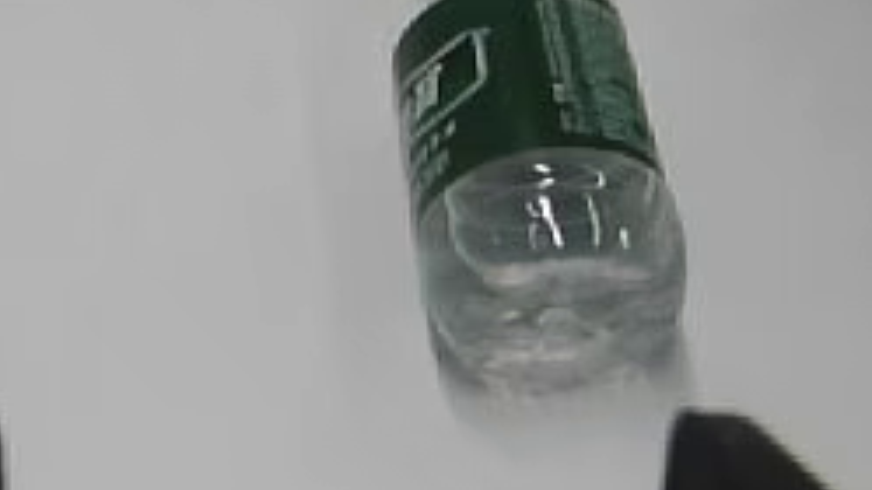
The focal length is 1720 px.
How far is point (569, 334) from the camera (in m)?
0.392
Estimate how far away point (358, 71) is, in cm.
47.0
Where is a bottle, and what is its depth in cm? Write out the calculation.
Pixel: (548, 225)
Opposite edges: (400, 109), (629, 58)
Size in pixels = √((629 − 400)² + (109 − 58)²) = 235 px
Physical size ≈ 5.5 cm
Depth = focal length × physical size / size in pixels = 1720 × 5.5 / 235 = 40.3 cm
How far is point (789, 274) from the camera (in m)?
0.427
